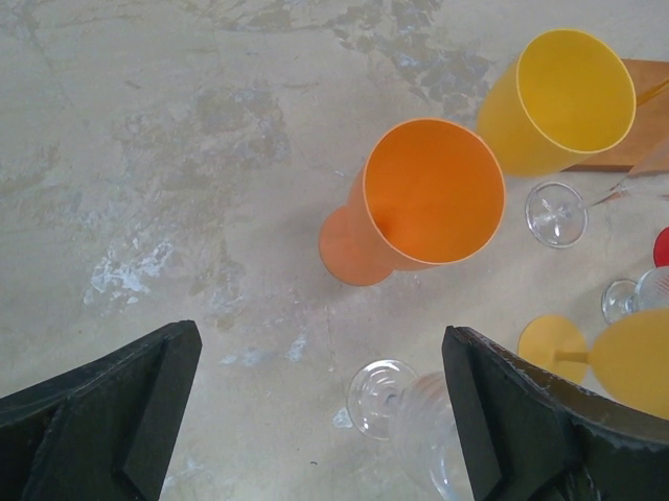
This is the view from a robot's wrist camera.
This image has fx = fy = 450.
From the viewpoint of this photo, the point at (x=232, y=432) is fourteen inches away.
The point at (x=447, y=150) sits eleven inches from the camera.
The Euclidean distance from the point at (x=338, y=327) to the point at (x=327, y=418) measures three inches.
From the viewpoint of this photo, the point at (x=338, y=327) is fifteen inches away.
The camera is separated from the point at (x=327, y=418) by fifteen inches.
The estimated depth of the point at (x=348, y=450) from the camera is fifteen inches.
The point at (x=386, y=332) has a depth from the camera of fifteen inches.
